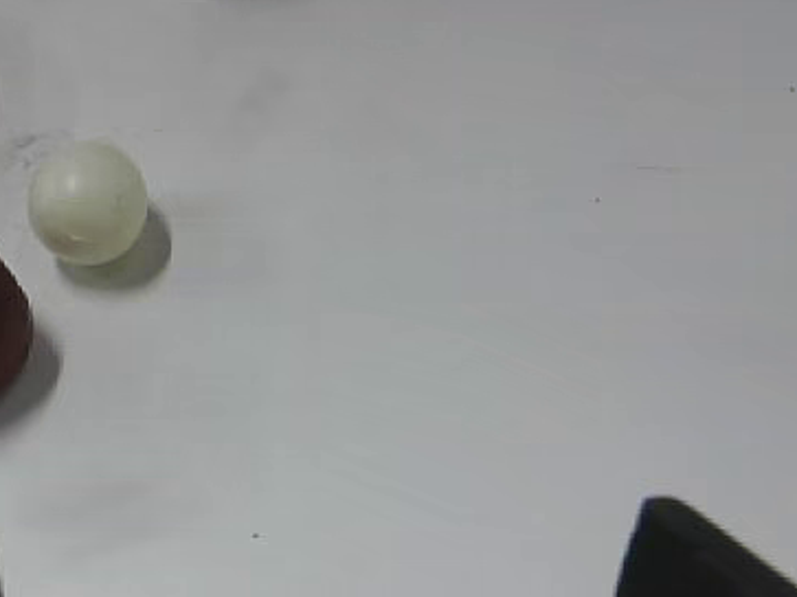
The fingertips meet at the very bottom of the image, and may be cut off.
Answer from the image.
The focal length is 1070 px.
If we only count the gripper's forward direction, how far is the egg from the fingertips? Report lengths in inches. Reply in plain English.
Still 11.6 inches.

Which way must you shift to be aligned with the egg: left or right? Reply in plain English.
left

